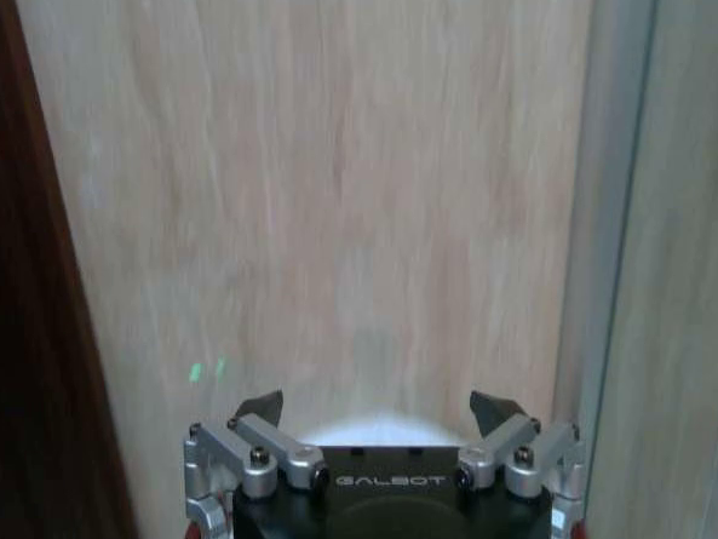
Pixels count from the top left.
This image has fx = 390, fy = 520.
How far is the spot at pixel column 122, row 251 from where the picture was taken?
44.2 centimetres
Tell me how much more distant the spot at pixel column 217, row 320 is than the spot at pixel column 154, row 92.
7.2 centimetres
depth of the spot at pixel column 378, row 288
47.5 centimetres
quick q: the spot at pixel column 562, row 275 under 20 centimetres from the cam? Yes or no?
no
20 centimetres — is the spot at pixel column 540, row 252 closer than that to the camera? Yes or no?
no
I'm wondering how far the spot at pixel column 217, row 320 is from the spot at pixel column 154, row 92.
19.9 centimetres
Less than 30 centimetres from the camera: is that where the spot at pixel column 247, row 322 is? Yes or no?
no
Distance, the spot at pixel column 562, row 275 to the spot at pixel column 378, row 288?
23.0 centimetres
